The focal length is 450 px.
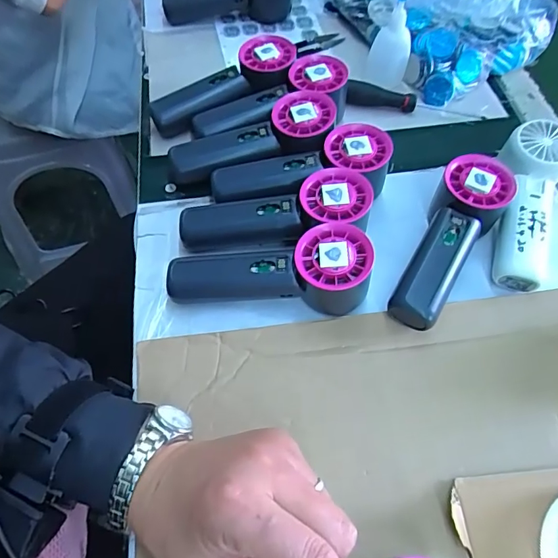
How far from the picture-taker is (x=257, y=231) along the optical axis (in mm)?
375

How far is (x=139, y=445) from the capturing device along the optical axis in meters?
0.263

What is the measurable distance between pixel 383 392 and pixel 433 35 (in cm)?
39.6

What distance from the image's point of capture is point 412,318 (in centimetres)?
33.9

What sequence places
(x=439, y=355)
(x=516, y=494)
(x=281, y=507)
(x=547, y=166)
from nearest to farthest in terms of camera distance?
(x=281, y=507) < (x=516, y=494) < (x=439, y=355) < (x=547, y=166)

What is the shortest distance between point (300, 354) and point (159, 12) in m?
0.480

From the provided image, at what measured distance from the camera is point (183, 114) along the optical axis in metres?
0.448

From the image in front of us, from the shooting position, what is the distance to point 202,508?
0.211m

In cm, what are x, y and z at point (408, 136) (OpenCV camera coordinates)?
(13.5, -14.9, 47.6)

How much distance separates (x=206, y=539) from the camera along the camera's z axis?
20.8 centimetres

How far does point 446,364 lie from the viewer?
34.6cm

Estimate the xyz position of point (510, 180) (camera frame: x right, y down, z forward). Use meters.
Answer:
(0.190, -0.081, 0.376)

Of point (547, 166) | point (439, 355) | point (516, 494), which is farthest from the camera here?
point (547, 166)

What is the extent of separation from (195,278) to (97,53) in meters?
0.593

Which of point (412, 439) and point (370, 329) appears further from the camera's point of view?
point (370, 329)

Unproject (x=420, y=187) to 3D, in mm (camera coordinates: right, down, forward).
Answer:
(136, -88, 437)

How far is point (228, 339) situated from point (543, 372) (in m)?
0.238

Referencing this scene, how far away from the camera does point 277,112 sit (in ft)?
1.369

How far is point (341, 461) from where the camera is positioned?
0.306 m

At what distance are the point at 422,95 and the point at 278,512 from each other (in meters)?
0.439

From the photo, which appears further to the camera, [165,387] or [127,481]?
[165,387]

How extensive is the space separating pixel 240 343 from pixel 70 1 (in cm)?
65.6

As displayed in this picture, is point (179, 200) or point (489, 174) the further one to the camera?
point (179, 200)
